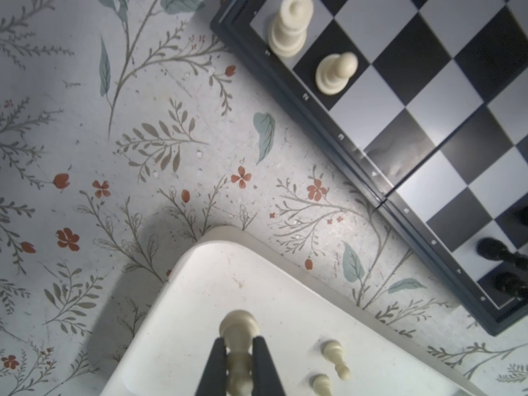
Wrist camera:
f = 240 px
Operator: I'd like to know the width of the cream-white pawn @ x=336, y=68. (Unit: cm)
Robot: 2.0 centimetres.
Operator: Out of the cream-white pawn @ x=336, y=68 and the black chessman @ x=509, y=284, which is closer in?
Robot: The cream-white pawn.
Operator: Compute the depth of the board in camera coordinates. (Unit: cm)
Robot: 12.5 centimetres.
